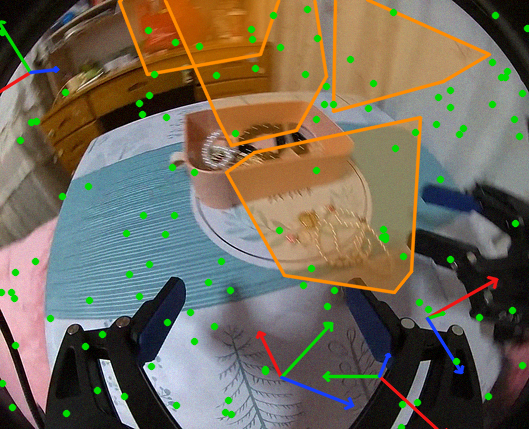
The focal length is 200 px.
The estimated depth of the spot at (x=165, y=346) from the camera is 12.6 centimetres.
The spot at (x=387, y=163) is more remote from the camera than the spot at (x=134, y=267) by 9.1 centimetres.
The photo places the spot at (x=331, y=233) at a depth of 18.6 centimetres.
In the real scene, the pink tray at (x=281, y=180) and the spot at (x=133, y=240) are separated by 16.0 centimetres, point to point.
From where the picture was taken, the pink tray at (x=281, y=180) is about 19.1 centimetres away.
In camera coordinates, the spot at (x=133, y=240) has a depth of 17.6 centimetres.
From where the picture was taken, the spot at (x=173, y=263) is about 16.6 centimetres away.
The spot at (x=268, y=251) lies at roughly 17.5 centimetres from the camera.
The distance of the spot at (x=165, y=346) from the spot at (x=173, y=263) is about 7.4 centimetres.
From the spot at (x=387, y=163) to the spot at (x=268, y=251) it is 22.7 centimetres.
